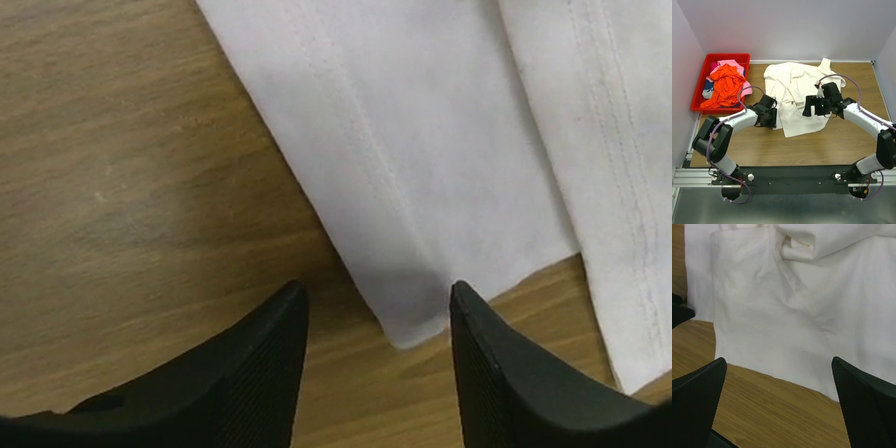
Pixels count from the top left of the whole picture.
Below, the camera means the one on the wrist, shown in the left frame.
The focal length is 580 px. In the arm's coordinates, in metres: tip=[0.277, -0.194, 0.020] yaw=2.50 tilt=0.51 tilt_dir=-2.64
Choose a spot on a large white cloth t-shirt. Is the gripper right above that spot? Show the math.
Large white cloth t-shirt: pixel (366, 81)
Spot straight below the gripper: (370, 284)
Offset right in the picture ≈ 0.001 m
Offset up in the picture ≈ 0.053 m
Picture right, in the arm's axes = (cos(yaw), sin(yaw)) = (cos(2.50), sin(2.50)) = (-0.801, 0.598)
Picture up, in the arm's axes = (-sin(yaw), cos(yaw)) = (-0.598, -0.801)
Move = offset right · picture right + offset up · picture up = 0.001 · (-0.801, 0.598) + 0.053 · (-0.598, -0.801) = (-0.032, -0.042) m
New position = tip + move = (0.277, -0.194) + (-0.032, -0.042) = (0.245, -0.236) m
Length of the move = √((-0.032)² + (-0.042)²) = 0.053 m
Lined up (within 0.02 m)? 0.053 ≥ 0.02, so no
